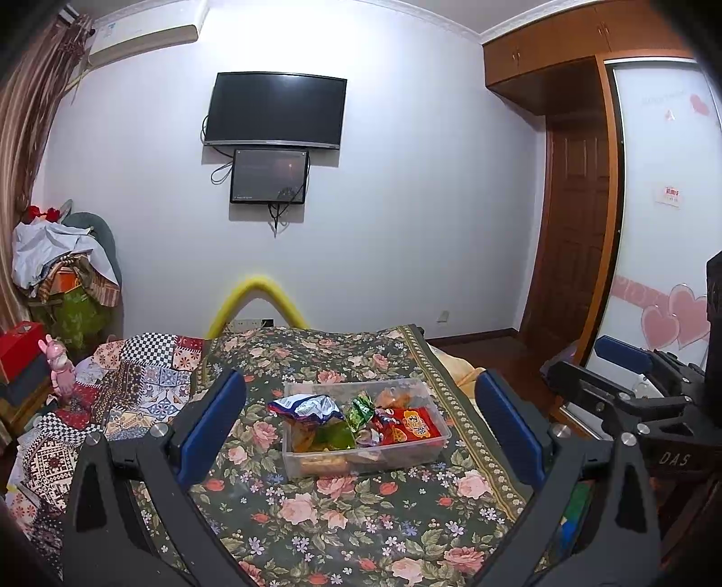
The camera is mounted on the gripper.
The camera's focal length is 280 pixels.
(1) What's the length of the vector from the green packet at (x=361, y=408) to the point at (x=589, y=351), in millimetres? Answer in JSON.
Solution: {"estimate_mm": 1306}
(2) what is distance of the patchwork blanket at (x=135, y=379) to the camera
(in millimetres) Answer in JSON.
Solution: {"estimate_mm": 669}
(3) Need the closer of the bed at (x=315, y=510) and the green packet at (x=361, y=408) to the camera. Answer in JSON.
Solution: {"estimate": "bed"}
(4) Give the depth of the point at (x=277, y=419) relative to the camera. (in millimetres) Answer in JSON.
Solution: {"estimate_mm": 457}
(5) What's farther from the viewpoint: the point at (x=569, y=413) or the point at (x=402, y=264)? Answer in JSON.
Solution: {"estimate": "point at (x=402, y=264)"}
